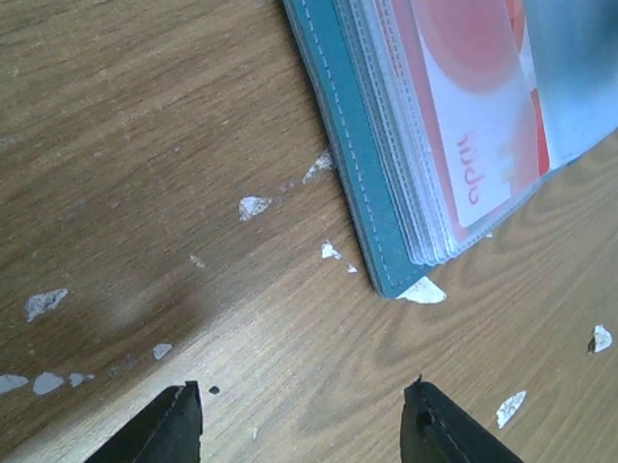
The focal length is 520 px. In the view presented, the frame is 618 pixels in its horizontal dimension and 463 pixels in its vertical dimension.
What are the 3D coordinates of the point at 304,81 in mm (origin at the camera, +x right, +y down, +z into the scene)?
(-1, -38, 130)

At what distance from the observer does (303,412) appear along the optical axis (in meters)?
0.137

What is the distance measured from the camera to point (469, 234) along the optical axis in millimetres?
145

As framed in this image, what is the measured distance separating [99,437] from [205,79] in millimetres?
80

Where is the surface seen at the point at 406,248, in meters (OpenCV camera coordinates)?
(0.026, 0.005, 0.142)

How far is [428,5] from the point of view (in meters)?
0.120

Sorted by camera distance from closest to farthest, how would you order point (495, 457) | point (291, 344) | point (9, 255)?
1. point (495, 457)
2. point (9, 255)
3. point (291, 344)

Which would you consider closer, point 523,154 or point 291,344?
point 291,344

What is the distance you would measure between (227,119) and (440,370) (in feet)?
0.346

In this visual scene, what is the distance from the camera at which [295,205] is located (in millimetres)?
131

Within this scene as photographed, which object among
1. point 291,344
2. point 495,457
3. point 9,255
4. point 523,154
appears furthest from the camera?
point 523,154

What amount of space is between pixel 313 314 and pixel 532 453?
4.99 inches

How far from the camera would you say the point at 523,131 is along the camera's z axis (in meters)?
0.152

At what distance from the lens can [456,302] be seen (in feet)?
0.557

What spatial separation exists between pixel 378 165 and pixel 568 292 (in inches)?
4.78

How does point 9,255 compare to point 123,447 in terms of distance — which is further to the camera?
point 9,255

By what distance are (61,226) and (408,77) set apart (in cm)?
8.3

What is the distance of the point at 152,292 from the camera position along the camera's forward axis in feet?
0.365

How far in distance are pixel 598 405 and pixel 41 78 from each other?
249 mm

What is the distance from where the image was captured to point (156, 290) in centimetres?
11.2

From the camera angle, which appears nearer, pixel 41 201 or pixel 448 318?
pixel 41 201

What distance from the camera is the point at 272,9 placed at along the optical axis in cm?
12.3

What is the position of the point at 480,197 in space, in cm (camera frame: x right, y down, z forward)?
(4.7, -0.9, 14.4)
